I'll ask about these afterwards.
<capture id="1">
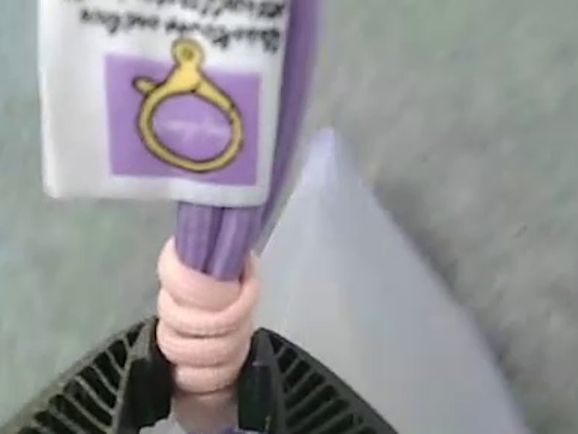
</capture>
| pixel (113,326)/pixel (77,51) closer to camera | pixel (77,51) |
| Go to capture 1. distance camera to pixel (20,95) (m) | 0.433 |
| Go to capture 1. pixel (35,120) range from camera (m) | 0.422 |
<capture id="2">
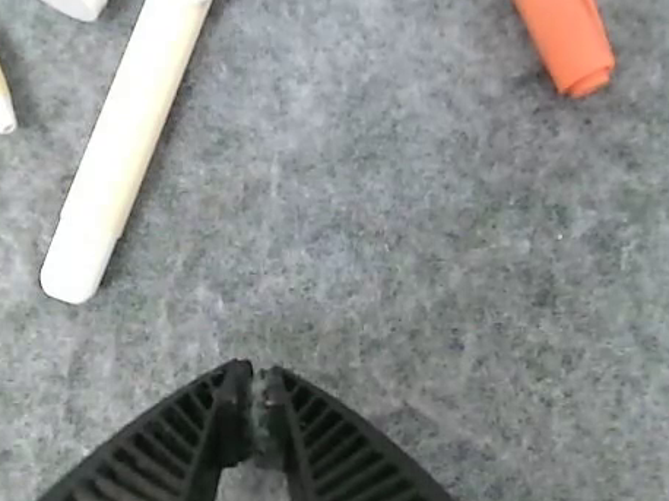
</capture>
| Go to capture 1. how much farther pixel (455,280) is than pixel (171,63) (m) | 0.273 |
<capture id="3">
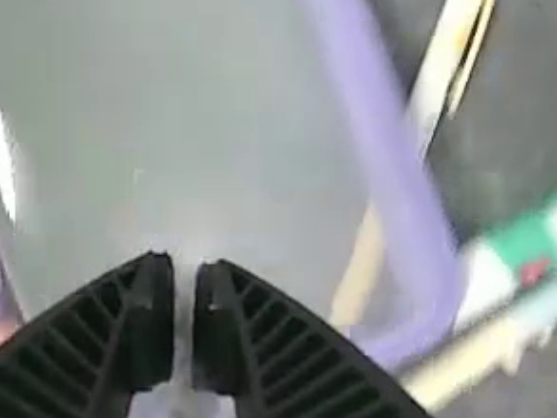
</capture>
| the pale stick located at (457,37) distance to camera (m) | 0.265 |
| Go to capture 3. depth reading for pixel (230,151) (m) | 0.265 |
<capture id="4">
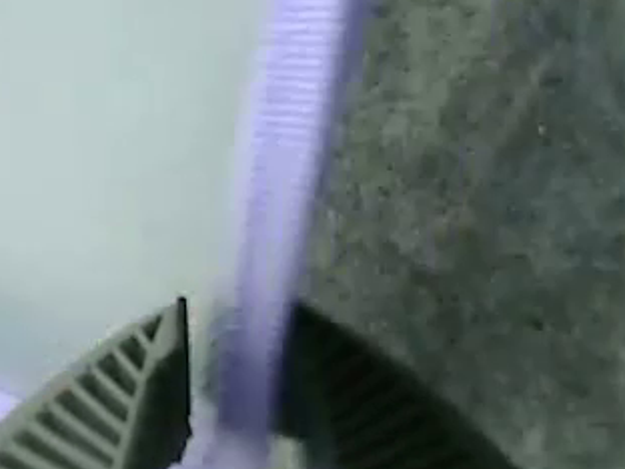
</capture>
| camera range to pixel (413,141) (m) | 0.152 |
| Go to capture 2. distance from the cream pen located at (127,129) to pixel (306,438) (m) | 0.072 |
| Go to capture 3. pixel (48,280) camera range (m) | 0.261 |
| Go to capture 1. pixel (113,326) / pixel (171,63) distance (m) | 0.294 |
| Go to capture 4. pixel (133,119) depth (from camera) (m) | 0.168 |
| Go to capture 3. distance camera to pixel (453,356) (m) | 0.276 |
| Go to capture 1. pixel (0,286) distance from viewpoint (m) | 0.369 |
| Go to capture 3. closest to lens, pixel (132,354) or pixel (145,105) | pixel (132,354) |
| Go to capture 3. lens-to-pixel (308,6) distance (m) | 0.264 |
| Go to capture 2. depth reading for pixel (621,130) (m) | 0.150 |
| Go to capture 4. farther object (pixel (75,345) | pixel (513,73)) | pixel (75,345) |
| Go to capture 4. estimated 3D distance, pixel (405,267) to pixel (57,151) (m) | 0.074 |
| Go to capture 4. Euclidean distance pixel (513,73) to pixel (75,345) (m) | 0.094 |
